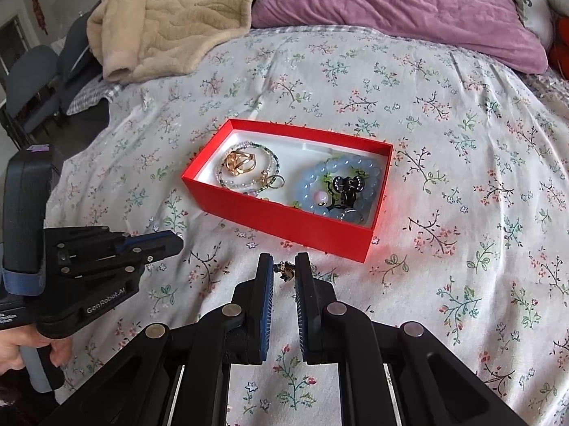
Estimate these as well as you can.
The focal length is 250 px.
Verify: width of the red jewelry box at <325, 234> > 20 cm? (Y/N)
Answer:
N.
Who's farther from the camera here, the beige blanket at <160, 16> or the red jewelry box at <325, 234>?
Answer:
The beige blanket is deeper.
